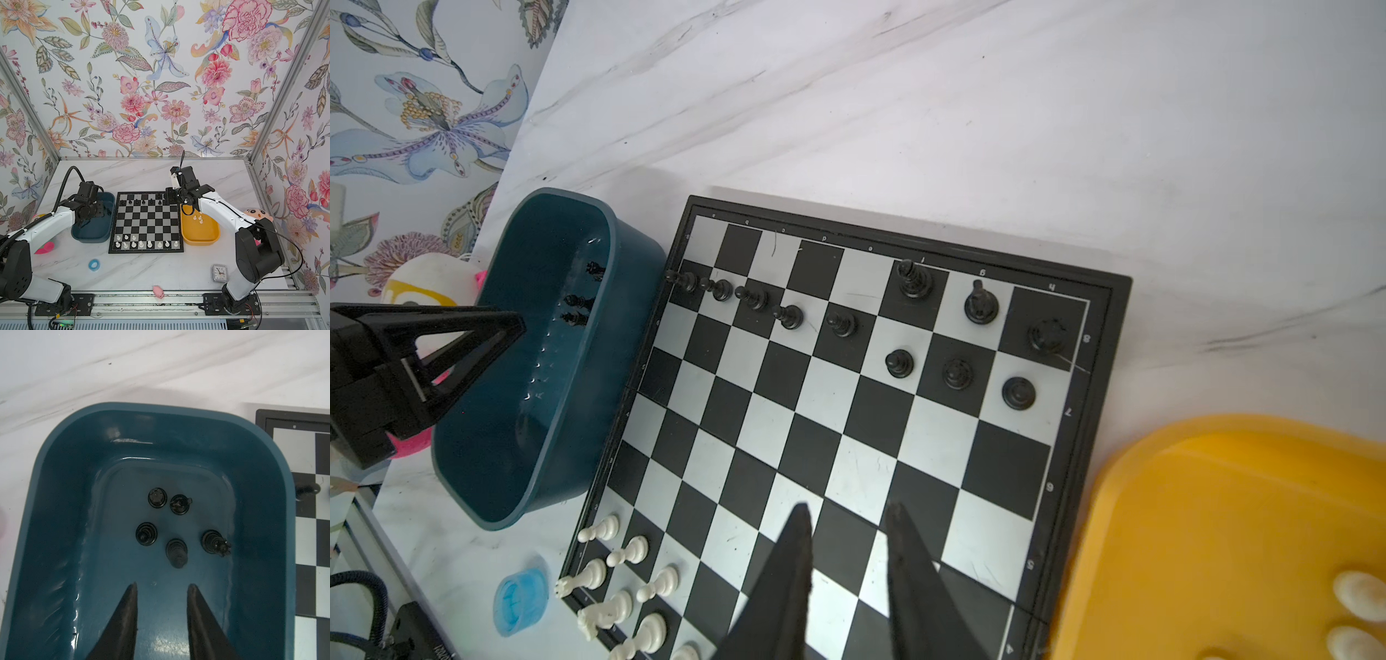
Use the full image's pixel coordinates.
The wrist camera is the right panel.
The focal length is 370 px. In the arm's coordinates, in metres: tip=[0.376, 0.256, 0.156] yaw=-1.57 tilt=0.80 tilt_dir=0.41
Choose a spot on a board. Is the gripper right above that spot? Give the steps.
Board: at (1094, 353)
Spot straight below the gripper: (926, 463)
Offset right in the picture ≈ 0.087 m
Offset up in the picture ≈ 0.051 m
Picture right, in the arm's axes = (cos(yaw), sin(yaw)) = (cos(-1.57), sin(-1.57)) = (0.001, -1.000)
Picture up, in the arm's axes = (-sin(yaw), cos(yaw)) = (1.000, 0.001)
Move = offset right × picture right + offset up × picture up = 0.087 × (0.001, -1.000) + 0.051 × (1.000, 0.001) = (0.051, -0.087) m
Target = tip + move = (0.376, 0.256) + (0.051, -0.087) = (0.427, 0.169) m
Distance to move = √(0.051² + (-0.087)²) = 0.101 m
Lined up (within 0.02 m)? 0.101 ≥ 0.02, so no
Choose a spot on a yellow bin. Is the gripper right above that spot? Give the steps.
Yellow bin: at (1221, 502)
Spot straight below the gripper: (926, 463)
Offset right in the picture ≈ 0.129 m
Offset up in the picture ≈ -0.013 m
Picture right, in the arm's axes = (cos(yaw), sin(yaw)) = (cos(-1.57), sin(-1.57)) = (0.001, -1.000)
Picture up, in the arm's axes = (-sin(yaw), cos(yaw)) = (1.000, 0.001)
Move = offset right × picture right + offset up × picture up = 0.129 × (0.001, -1.000) + (-0.013) × (1.000, 0.001) = (-0.013, -0.129) m
Target = tip + move = (0.376, 0.256) + (-0.013, -0.129) = (0.363, 0.127) m
Distance to move = √((-0.013)² + (-0.129)²) = 0.130 m
Lined up (within 0.02 m)? 0.130 ≥ 0.02, so no
